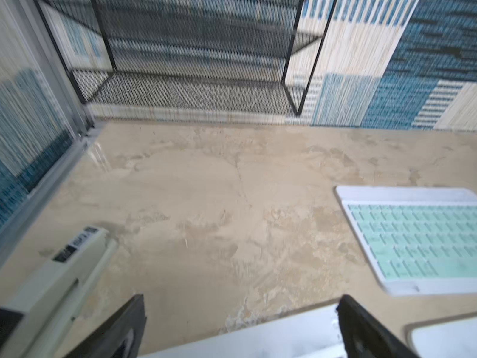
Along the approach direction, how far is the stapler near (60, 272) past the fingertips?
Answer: 4.8 cm.
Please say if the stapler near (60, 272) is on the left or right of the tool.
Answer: Left.
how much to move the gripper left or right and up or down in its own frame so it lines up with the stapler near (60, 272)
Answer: 14.9 cm left, then 5.2 cm down.
